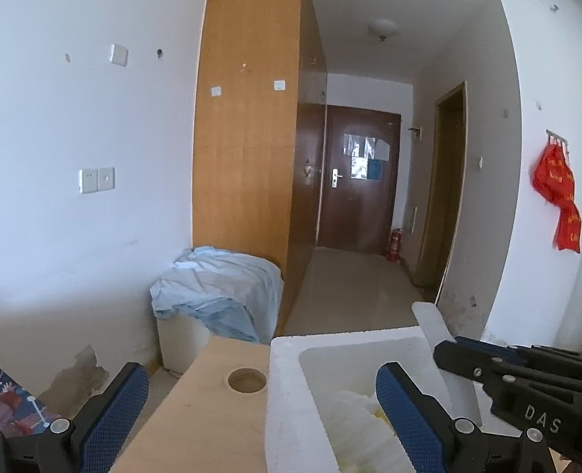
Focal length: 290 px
Estimate depth: the blue sheet at pixel (222, 285). Tell me briefly. -> Looks like 1.28 metres.
camera to the tall wooden wardrobe at pixel (250, 121) distance pls
Tell me briefly. -> Its depth is about 1.48 metres.
Please tell me the depth of the pale wooden table at pixel (190, 448) as seen from the camera. Tell me briefly. -> That's 0.25 metres.
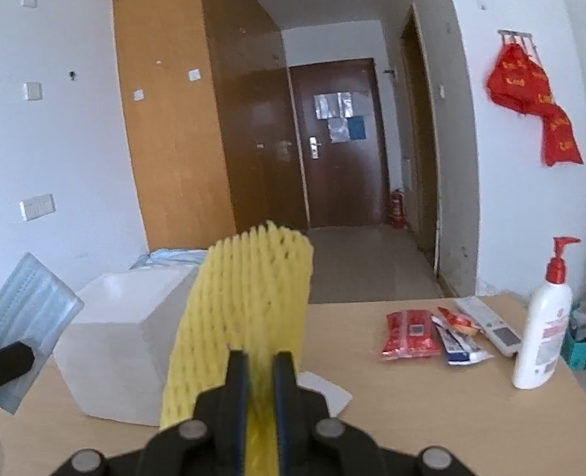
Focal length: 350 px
Estimate depth: the dark door at pixel (338, 139). Tell me briefly. -> Looks like 4.03 metres.
camera to point (273, 149) distance pls
Tell me briefly. -> Its depth is about 2.83 metres.
Please tell me the depth of point (399, 210) as seen from the camera. Tell me briefly. -> That's 3.95 metres.
